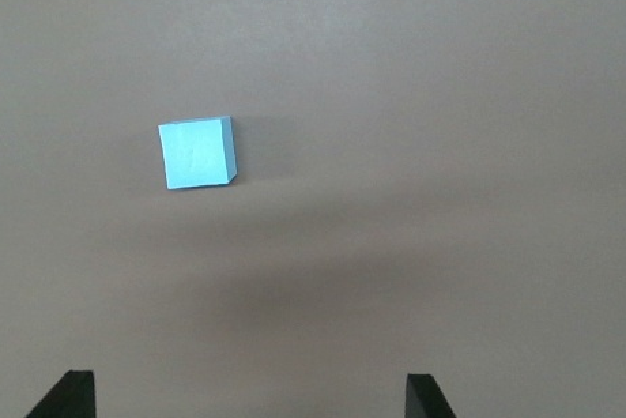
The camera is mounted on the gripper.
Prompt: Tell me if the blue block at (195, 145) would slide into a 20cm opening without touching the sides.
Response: yes

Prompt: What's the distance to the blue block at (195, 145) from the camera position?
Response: Estimated at 49.8cm.

